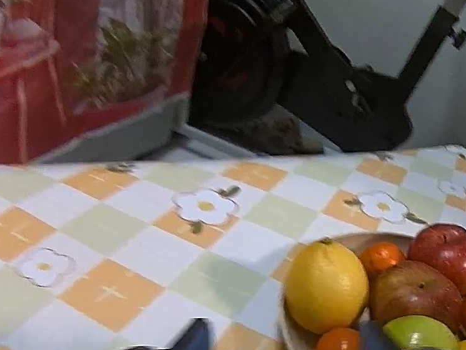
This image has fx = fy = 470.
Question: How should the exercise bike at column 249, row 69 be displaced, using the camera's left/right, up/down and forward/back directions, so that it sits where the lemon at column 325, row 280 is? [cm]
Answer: right 12.6cm / down 47.7cm / back 103.9cm

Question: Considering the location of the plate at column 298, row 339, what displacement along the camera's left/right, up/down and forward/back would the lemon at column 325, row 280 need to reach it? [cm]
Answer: left 1.6cm / down 3.8cm / forward 0.4cm

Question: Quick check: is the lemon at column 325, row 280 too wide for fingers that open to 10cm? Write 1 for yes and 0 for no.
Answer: 0

